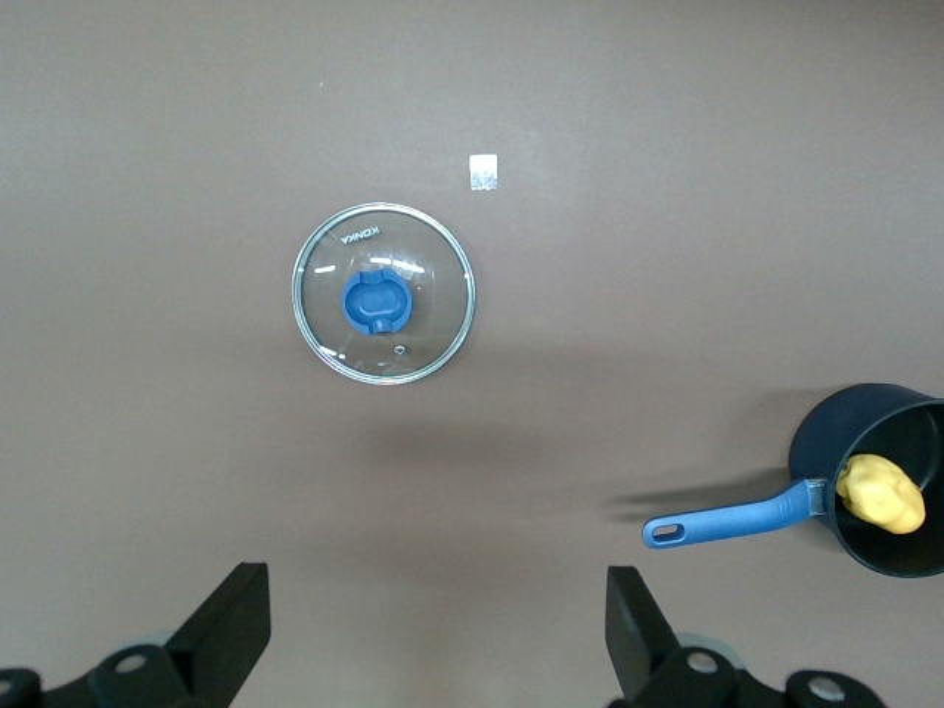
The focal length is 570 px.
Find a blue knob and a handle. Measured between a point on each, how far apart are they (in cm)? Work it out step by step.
Blue knob: at (375, 298), depth: about 49.3 cm
Handle: at (798, 502), depth: about 50.6 cm
Offset across the image: about 41.5 cm
Depth offset = 50.6 - 49.3 = 1.3 cm
Total distance = sqrt(offset across the image^2 + depth offset^2) = sqrt(41.5^2 + 1.3^2) = 41.5 cm
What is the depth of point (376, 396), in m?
0.565
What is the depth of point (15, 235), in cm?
53.0
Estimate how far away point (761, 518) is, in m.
0.497
